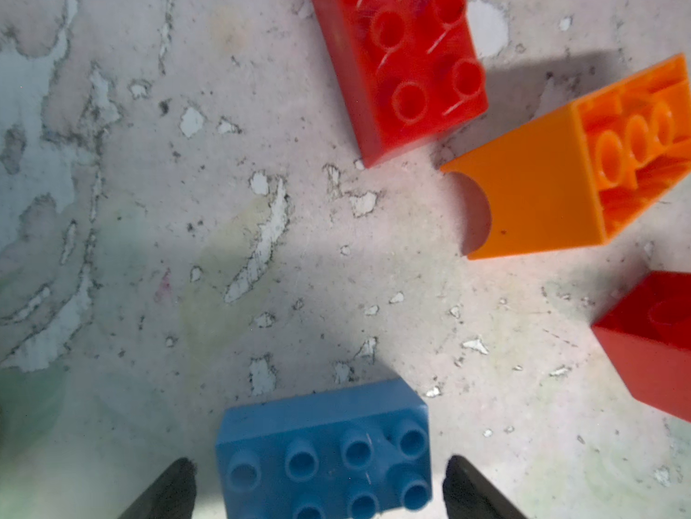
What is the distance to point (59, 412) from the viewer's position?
84 mm

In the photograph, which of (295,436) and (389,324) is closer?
(295,436)

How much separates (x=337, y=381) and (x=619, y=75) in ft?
0.453

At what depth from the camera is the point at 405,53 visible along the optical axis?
0.085 meters

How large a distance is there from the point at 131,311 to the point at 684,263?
20.1cm

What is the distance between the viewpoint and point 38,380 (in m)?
0.083

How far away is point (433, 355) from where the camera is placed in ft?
0.366

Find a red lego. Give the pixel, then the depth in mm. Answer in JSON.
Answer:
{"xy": [403, 70], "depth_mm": 85}

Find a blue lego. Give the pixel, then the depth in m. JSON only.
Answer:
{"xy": [324, 460], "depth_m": 0.083}

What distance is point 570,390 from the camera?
0.126m

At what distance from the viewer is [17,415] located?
82mm

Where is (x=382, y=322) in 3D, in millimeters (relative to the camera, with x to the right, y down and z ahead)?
(12, 21, 106)

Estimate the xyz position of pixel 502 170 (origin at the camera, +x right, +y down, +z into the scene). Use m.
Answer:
(0.042, -0.022, 0.092)

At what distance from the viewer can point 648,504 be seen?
0.139 m

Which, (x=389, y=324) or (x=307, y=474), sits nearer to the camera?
(x=307, y=474)

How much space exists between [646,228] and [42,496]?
0.227m

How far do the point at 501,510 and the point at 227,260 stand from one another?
0.092 meters

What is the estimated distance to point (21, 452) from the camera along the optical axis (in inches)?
3.24
